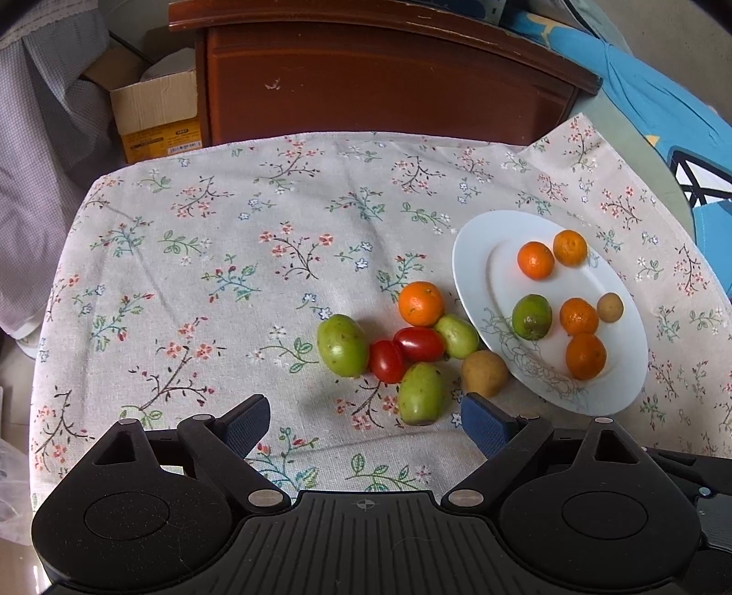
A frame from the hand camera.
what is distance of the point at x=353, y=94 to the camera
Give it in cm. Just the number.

29.2

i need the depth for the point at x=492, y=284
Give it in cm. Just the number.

25.1

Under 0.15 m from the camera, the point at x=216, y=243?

Nope.

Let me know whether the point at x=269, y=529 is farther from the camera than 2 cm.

Yep.

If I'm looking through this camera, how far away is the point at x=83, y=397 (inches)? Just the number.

5.9

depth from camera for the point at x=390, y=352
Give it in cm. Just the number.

19.1

